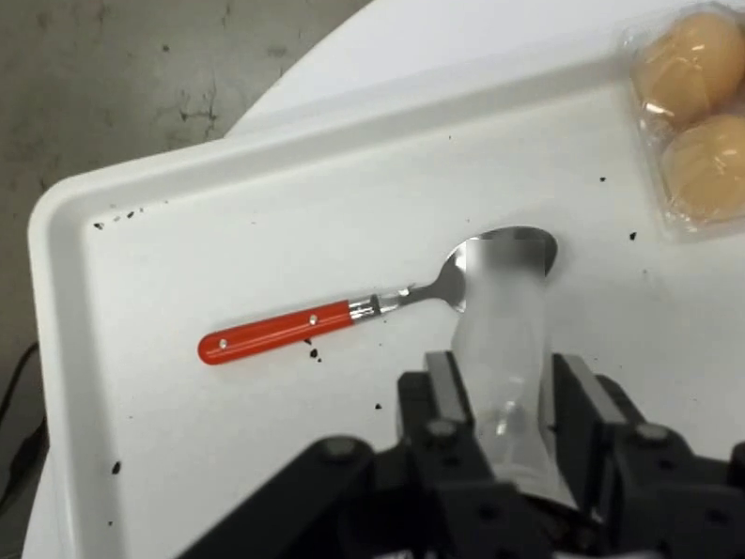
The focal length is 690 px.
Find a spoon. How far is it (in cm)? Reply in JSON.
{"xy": [234, 343], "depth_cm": 36.8}
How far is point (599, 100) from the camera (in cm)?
36.2
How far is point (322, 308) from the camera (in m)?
0.363
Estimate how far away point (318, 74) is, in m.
0.391
